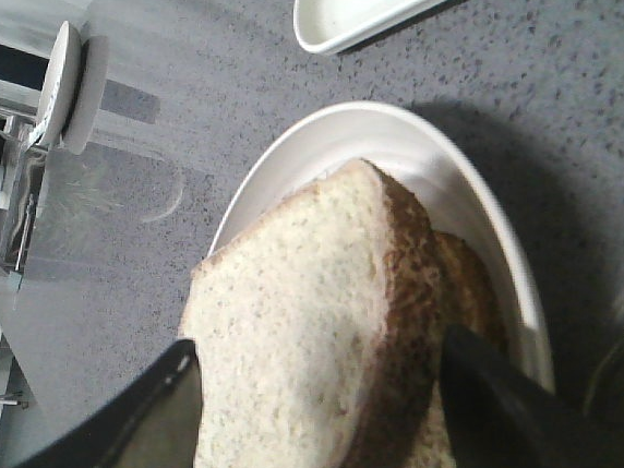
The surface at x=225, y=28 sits 39.0 cm from the camera.
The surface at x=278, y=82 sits 30.4 cm from the camera.
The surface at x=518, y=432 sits 7.6 cm from the camera.
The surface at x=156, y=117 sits 48.4 cm from the camera.
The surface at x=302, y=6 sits 27.1 cm from the camera.
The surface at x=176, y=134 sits 42.8 cm from the camera.
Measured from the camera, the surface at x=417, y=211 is 13.8 cm away.
